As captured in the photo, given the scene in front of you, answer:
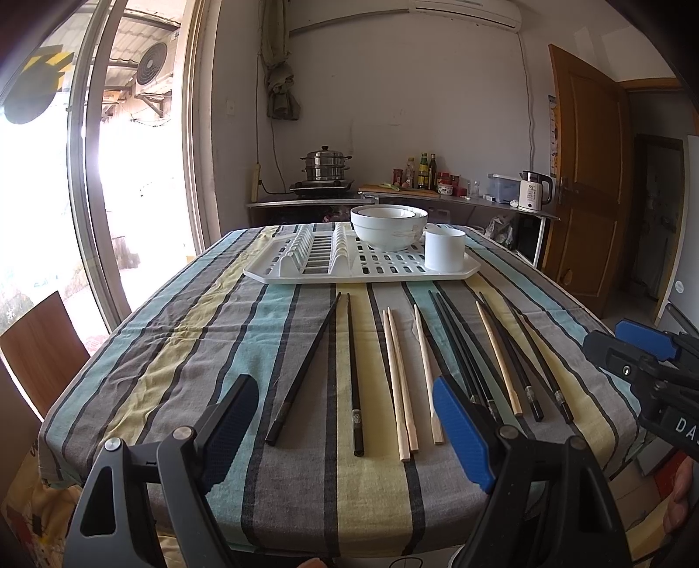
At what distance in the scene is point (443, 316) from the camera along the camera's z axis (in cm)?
31.0

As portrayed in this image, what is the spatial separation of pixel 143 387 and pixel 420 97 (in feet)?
6.603

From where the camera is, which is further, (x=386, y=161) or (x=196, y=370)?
(x=386, y=161)

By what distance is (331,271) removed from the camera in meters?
0.403

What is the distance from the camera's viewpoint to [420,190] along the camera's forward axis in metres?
1.338

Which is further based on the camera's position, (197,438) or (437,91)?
(437,91)

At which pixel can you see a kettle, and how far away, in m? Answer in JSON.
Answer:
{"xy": [533, 192], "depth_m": 1.134}

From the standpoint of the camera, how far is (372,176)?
66.38 inches

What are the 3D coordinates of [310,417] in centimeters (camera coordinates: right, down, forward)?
(-2.7, 8.5, 19.2)

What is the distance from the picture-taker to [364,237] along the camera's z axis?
1.640 ft

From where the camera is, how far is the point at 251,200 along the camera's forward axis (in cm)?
143.5

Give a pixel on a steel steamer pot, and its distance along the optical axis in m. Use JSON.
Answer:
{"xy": [328, 166], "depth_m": 1.423}

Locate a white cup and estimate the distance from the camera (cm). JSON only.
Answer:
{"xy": [444, 249], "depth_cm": 39.2}

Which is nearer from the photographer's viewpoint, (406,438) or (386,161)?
(406,438)

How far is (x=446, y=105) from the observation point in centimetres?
134.7

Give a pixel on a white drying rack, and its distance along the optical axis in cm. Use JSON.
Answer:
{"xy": [363, 264], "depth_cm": 45.0}

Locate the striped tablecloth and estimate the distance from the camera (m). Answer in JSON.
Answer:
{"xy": [184, 350], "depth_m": 0.257}

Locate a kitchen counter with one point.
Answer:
(393,197)

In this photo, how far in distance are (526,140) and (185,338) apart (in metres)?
2.181

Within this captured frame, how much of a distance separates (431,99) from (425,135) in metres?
0.290

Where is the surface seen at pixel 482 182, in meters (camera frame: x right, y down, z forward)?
(0.938, -0.848, 1.545)

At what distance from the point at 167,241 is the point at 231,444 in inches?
82.62

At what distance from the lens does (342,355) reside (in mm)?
258
